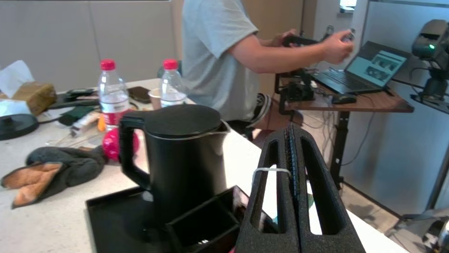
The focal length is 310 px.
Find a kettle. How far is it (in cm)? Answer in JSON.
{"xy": [185, 129], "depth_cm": 44.9}
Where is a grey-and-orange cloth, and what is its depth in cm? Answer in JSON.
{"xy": [60, 168], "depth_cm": 64.5}
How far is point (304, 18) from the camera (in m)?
3.090
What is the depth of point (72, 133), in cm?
83.8
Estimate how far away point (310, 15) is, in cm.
311.9
